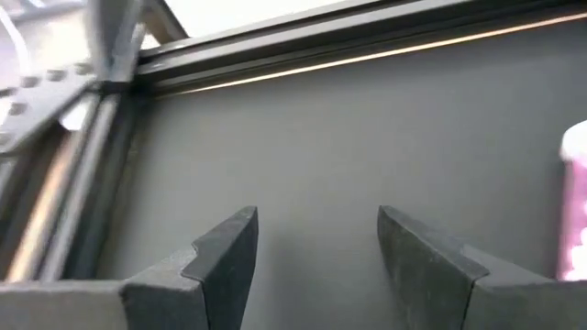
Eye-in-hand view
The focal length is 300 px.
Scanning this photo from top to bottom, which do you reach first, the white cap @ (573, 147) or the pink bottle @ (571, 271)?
the white cap
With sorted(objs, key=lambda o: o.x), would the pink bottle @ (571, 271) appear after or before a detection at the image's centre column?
after
